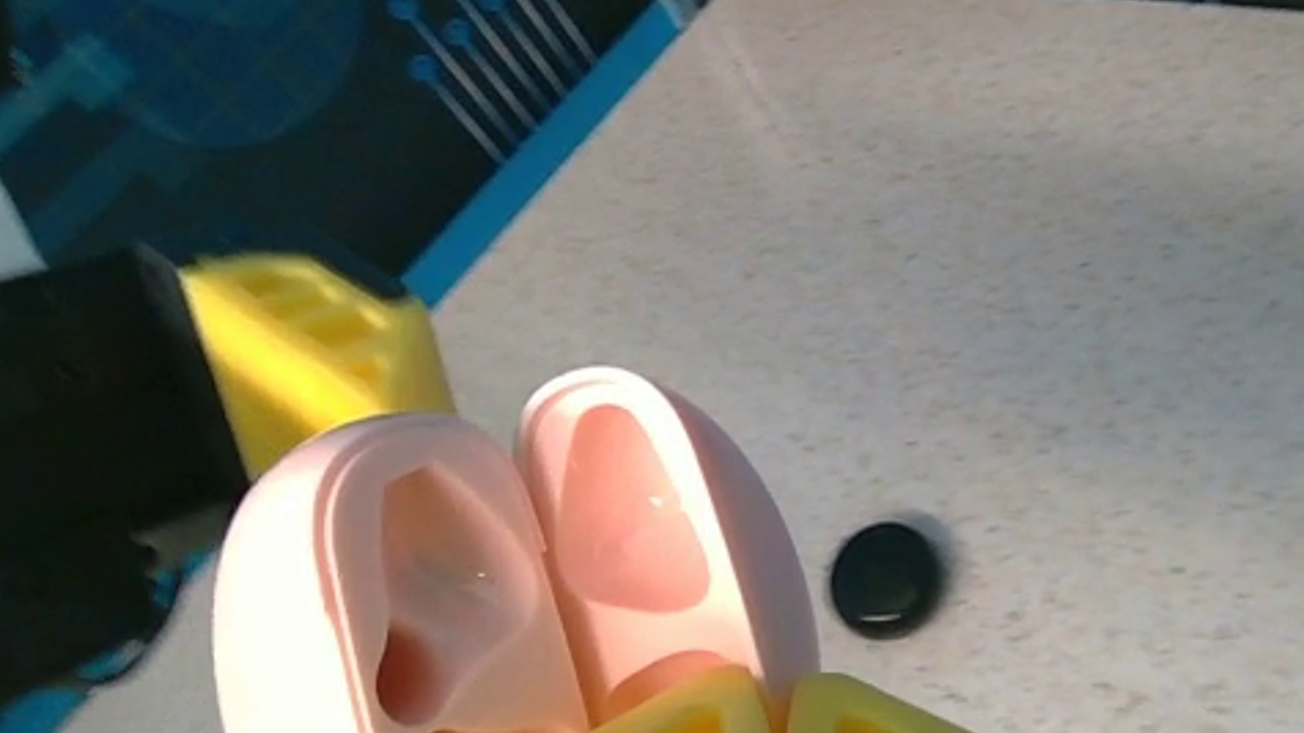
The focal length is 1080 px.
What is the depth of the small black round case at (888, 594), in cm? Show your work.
True size ≈ 4.7 cm
Endpoints: (888, 522), (888, 638)
Apparent size = 638 − 522 = 116 px
Distance = focal length × true size / apparent size = 1080 × 4.7 / 116 = 43.8 cm
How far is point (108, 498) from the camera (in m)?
0.186
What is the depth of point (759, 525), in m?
0.093
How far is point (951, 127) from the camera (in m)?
0.608
